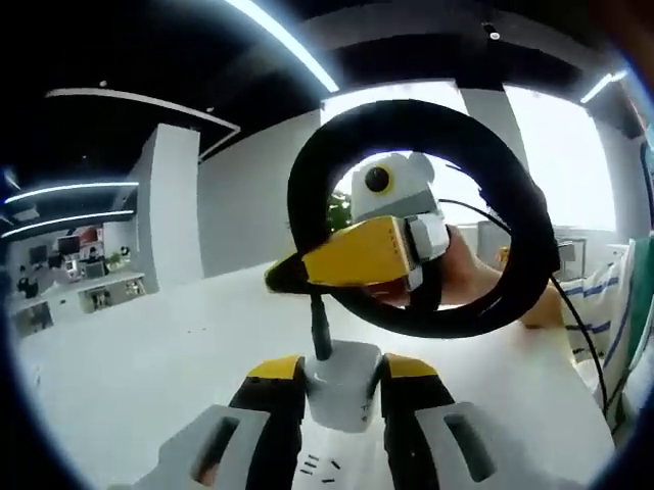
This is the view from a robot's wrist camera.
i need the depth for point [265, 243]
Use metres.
It's 2.533 metres away.
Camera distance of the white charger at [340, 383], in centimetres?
About 8.6 centimetres from the camera.
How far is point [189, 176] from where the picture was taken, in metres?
It's 2.148 metres away.
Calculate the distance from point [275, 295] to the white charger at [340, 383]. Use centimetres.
Somewhere around 52.0 centimetres.
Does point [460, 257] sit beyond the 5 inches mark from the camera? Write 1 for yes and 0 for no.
1
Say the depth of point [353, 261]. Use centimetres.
Roughly 7.7 centimetres from the viewpoint.
